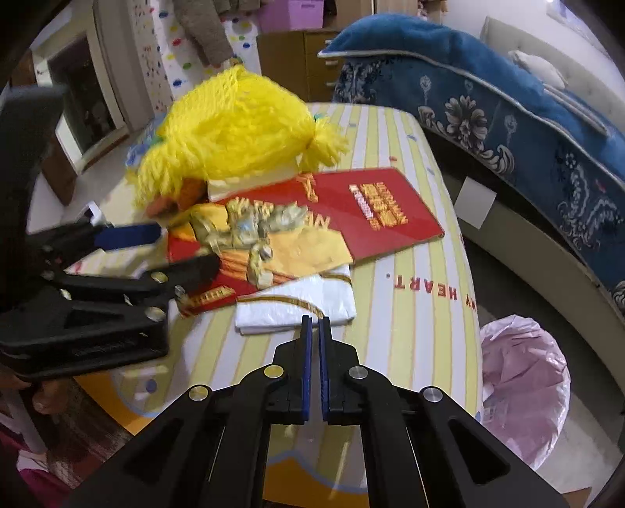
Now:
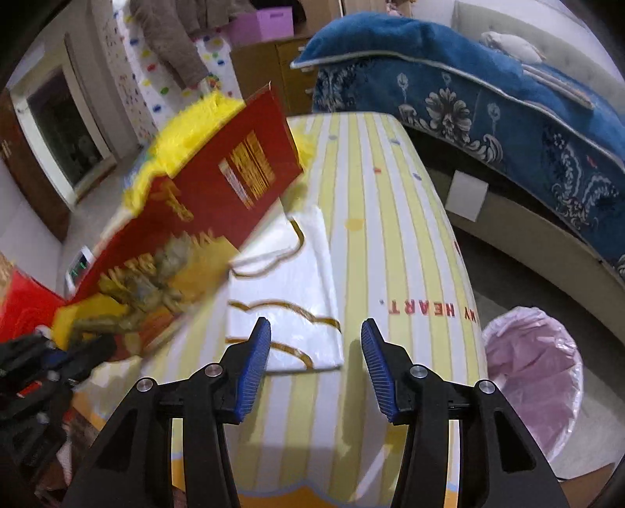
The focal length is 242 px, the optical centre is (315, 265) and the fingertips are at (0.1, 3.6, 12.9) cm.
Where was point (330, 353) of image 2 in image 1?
[342, 306]
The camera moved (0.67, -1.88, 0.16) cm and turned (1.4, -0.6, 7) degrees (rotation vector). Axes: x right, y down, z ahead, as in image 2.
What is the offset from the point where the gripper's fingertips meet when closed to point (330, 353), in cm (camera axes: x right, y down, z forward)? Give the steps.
Same point in image 1: (342, 306)
Lens distortion: too large to triangulate
Estimated depth ≈ 12.9 cm
Right of the camera ≈ 0.8 cm
Down from the camera ≈ 4.9 cm
From the fingertips = (right, down, depth) - fingertips = (0.8, 4.9, 12.9) - (0.1, 3.6, 12.9) = (0.7, 1.3, 0.0) cm
Would closing now pinch that exact spot? maybe
